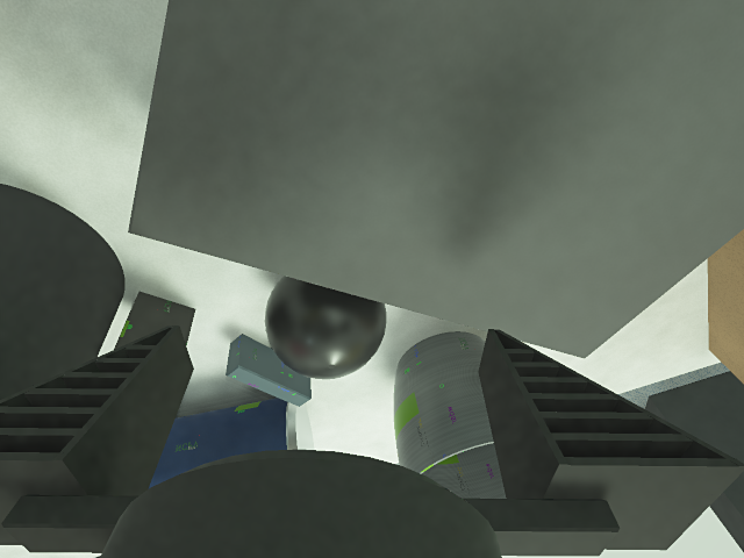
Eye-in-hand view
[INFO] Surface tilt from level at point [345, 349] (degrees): 22 deg
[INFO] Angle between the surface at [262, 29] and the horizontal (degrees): 0 deg
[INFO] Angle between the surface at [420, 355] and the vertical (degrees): 17 deg
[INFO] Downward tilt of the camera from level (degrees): 48 deg
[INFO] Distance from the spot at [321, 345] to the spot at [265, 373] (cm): 7.6cm
